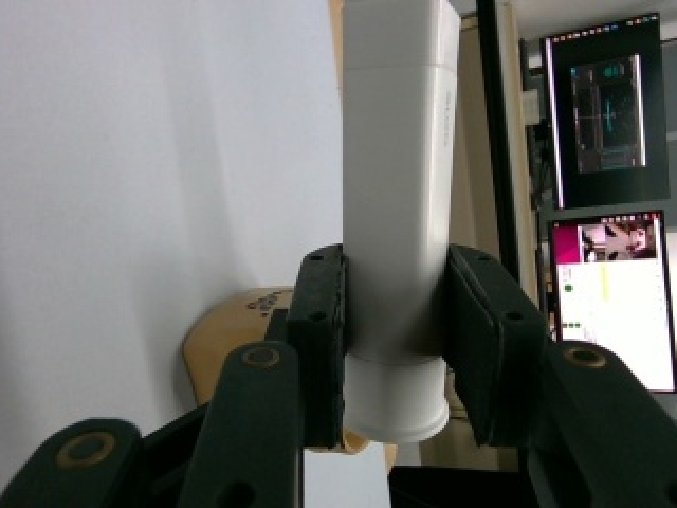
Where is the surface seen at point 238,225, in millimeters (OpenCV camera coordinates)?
(-55, -16, 254)

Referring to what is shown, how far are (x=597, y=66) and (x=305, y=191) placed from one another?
63.85 inches

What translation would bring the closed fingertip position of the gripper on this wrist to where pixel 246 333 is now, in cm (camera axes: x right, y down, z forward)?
(-5.2, 2.7, 8.5)

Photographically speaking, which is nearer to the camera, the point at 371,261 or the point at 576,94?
the point at 371,261

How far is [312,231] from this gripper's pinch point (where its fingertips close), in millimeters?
224

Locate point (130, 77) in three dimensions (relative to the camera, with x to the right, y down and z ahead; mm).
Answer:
(-87, -74, 195)

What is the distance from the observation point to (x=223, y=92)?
25.0 centimetres

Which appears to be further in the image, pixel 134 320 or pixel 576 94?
pixel 576 94

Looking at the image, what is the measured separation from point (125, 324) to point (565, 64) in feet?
5.836

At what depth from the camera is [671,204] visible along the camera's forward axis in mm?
1666

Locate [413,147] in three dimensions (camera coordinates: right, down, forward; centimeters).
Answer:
(1.3, -1.9, 8.0)

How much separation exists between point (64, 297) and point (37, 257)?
1.7 centimetres

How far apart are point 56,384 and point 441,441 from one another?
144.4 centimetres

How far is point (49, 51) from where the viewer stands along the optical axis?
6.44 inches

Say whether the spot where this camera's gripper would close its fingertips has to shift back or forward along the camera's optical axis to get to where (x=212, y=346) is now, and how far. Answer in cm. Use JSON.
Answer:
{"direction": "forward", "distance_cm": 8.8}

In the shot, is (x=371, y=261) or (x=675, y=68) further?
(x=675, y=68)

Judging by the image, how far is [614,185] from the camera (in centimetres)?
155.1

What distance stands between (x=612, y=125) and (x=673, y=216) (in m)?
0.460

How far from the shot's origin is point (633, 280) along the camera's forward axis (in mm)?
1525

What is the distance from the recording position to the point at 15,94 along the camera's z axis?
0.152 m

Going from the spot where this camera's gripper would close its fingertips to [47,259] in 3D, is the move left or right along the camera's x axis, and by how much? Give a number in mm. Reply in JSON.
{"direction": "left", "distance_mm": 111}

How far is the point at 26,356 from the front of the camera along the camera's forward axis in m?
0.149

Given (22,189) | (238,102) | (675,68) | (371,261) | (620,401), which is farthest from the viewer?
(675,68)

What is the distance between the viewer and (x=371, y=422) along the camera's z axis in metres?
0.093

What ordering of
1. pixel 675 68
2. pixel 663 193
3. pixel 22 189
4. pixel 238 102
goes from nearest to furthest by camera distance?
pixel 22 189, pixel 238 102, pixel 663 193, pixel 675 68

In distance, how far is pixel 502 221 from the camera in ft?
3.355

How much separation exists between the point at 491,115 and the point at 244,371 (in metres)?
1.060
